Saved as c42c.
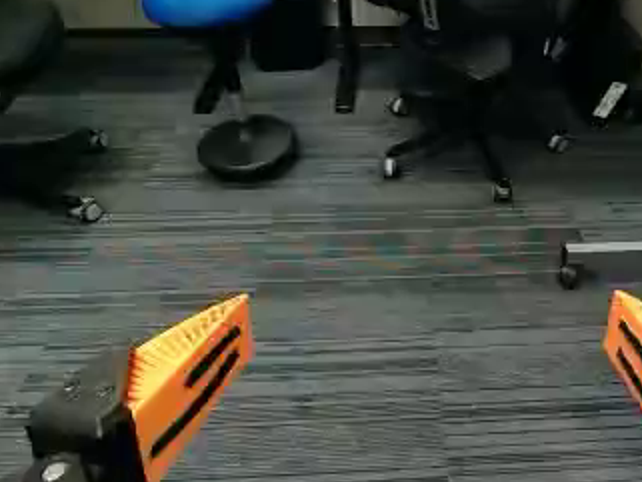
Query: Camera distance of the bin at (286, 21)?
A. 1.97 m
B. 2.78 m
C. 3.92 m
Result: A
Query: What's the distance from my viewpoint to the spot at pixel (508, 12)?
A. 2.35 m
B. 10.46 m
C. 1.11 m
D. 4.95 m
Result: C
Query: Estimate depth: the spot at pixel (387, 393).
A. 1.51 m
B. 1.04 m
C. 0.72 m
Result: B
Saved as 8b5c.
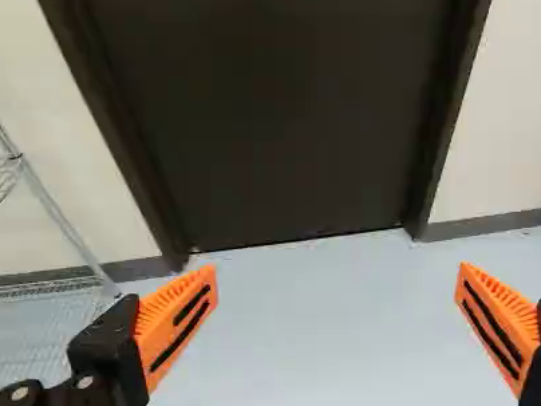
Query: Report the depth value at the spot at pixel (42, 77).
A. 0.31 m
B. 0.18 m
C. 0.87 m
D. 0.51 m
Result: C
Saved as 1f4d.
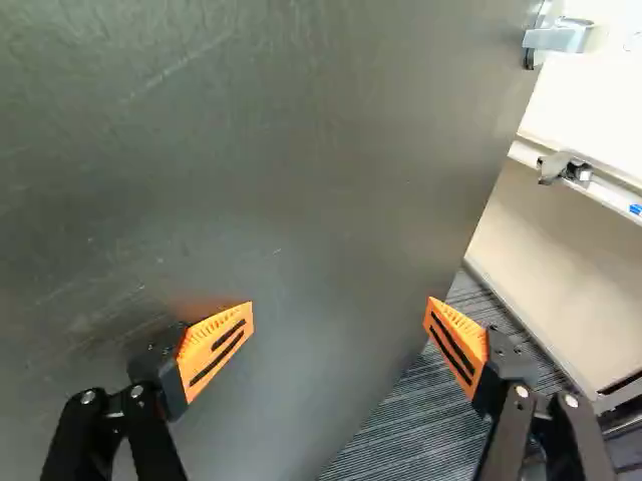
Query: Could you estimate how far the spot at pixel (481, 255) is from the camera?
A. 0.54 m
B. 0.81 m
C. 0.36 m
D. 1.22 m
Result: D
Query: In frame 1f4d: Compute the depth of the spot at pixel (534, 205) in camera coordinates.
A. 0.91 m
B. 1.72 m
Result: A
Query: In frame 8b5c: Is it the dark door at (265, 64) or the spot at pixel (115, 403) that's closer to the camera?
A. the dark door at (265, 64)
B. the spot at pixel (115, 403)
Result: B
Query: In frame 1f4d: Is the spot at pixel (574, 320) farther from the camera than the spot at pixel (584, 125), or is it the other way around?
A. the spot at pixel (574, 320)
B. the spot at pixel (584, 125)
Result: A
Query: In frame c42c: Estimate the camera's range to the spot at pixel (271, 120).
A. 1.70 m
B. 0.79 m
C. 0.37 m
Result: A
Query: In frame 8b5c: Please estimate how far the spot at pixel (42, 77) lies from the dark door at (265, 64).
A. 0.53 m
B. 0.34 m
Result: A
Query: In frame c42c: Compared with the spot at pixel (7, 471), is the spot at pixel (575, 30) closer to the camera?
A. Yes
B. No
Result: B
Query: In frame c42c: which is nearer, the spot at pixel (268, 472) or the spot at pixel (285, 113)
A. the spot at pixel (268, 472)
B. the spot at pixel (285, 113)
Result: A
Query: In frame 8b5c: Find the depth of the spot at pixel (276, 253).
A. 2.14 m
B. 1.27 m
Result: B
